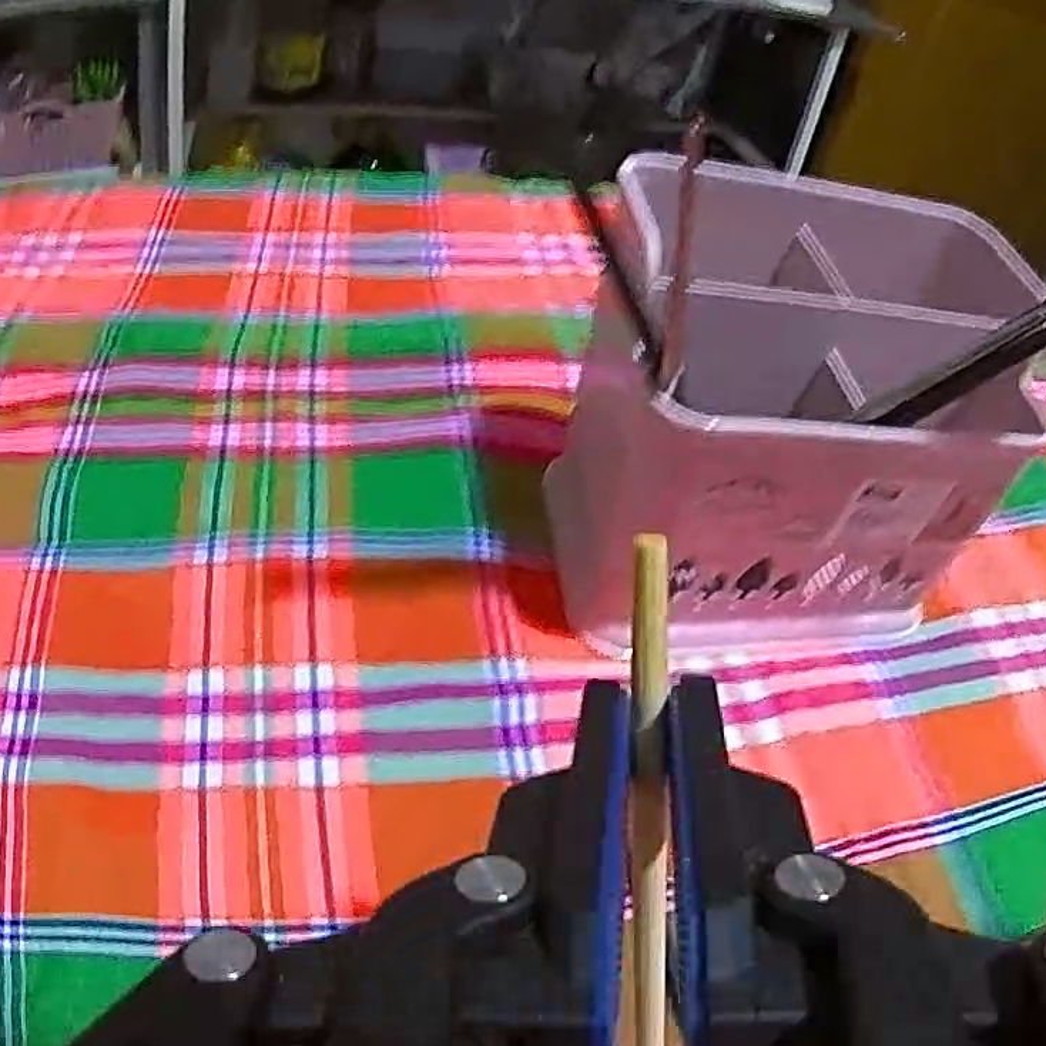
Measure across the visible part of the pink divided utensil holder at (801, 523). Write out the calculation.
Actual size: about 17.1 cm
Edge pixels: (757, 647), (853, 186)
Apparent size = sqrt((853 - 757)^2 + (647 - 186)^2) = 471 px
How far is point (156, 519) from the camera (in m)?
0.28
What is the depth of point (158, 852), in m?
0.20
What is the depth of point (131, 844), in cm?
20.3
